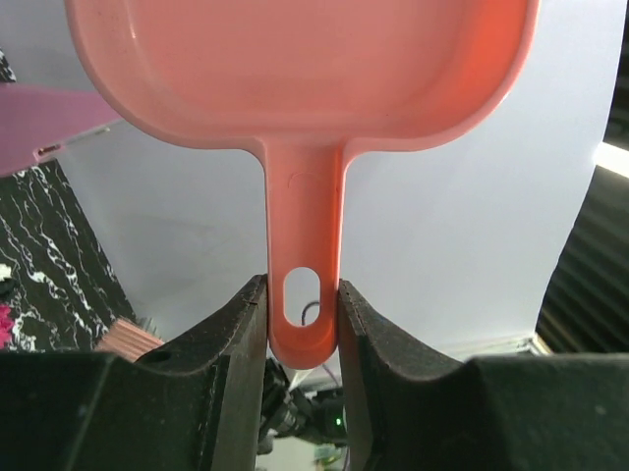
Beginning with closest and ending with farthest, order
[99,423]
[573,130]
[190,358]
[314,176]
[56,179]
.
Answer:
[99,423], [190,358], [314,176], [56,179], [573,130]

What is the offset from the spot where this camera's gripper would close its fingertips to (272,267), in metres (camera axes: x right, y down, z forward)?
(-0.010, -0.008, -0.019)

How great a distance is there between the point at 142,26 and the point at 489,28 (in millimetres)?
117

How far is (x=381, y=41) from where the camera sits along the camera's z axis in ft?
0.46

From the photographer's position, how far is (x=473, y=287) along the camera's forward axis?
886 millimetres

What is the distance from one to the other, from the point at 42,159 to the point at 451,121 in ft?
1.79

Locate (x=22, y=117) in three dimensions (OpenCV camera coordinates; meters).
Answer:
(-0.351, -0.150, 0.468)

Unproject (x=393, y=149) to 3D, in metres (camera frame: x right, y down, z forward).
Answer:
(0.027, -0.028, 0.121)

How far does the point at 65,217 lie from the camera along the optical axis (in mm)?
629

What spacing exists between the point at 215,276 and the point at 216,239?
9.0 cm

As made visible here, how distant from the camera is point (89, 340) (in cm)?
63.5

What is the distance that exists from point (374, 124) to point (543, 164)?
2.323ft

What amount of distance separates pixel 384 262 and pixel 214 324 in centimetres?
74.8

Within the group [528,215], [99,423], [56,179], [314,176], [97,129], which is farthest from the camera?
[528,215]

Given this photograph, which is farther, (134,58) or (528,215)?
(528,215)

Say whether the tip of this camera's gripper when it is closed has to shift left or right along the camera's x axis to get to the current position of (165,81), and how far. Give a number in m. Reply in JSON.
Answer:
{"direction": "left", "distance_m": 0.048}

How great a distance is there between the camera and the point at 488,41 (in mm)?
126

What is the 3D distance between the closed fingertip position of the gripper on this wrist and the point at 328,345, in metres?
0.03

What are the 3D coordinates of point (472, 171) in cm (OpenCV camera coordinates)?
(30.3, -12.4, 70.3)

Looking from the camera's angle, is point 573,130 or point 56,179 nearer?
point 56,179

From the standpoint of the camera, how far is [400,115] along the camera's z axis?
144 mm

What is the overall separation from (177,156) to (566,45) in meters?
0.66

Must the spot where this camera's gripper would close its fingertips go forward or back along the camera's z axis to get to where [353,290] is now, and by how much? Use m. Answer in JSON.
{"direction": "back", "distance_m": 0.026}

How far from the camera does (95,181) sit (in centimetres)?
68.1

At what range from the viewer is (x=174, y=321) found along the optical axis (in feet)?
2.86

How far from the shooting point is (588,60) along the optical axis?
0.61 meters

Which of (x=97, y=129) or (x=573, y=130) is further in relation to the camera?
(x=573, y=130)
